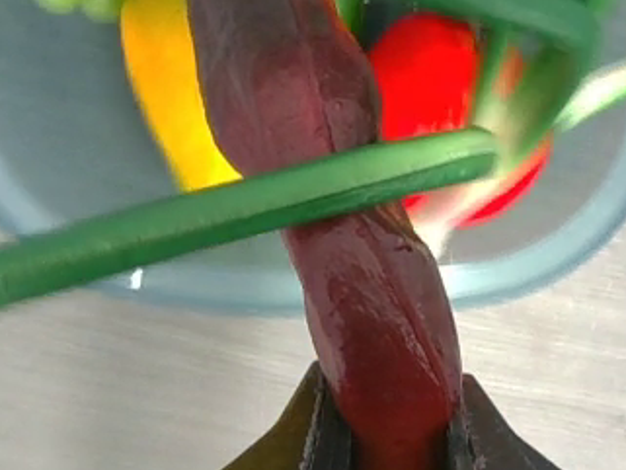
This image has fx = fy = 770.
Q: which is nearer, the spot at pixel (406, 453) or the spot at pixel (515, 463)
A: the spot at pixel (515, 463)
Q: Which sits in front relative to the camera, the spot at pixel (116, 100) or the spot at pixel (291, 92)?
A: the spot at pixel (291, 92)
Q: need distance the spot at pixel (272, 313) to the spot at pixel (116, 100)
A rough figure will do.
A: 10 cm
